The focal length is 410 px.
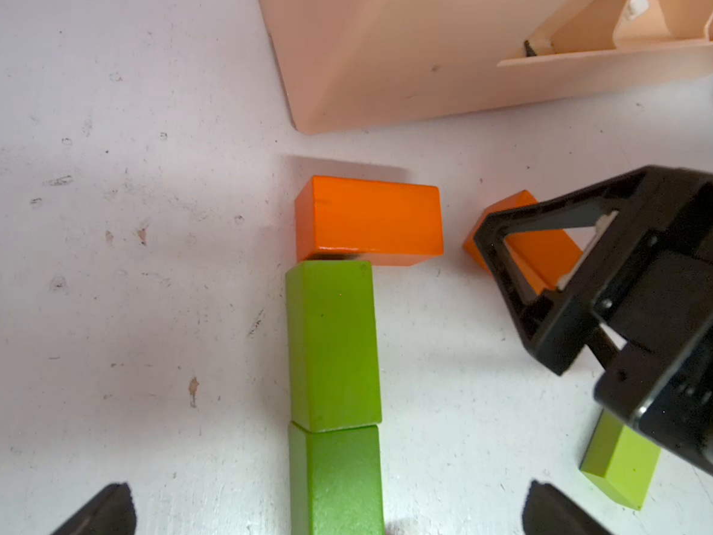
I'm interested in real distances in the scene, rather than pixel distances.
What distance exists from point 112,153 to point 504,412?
21.7cm

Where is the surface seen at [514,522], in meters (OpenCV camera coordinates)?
(0.078, 0.119, 0.206)

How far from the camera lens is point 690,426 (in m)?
0.126

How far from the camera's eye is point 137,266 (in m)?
0.157

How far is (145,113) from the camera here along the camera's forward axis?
0.167 meters

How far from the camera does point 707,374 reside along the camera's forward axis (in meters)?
0.120

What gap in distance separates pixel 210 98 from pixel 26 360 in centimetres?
12.4

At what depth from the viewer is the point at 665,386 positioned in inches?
4.55

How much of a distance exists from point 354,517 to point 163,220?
13.2 cm

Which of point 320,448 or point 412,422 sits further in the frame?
point 412,422

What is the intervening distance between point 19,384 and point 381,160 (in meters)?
0.178

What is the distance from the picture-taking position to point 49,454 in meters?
0.135

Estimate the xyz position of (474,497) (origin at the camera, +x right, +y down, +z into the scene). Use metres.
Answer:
(0.056, 0.105, 0.200)

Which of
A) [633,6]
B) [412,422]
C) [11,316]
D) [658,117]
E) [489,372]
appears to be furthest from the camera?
[658,117]

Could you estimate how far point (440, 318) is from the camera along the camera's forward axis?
0.208 meters

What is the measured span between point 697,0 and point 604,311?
0.230 metres

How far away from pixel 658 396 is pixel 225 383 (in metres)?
0.144

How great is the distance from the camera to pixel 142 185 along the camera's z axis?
0.532ft

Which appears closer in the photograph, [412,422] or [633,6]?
[412,422]

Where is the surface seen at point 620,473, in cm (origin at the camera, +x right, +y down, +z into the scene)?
(13.5, 10.0, 21.9)

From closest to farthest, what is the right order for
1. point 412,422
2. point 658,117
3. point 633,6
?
point 412,422 < point 633,6 < point 658,117

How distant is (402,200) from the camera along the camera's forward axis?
0.176 m

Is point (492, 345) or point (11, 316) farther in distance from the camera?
point (492, 345)
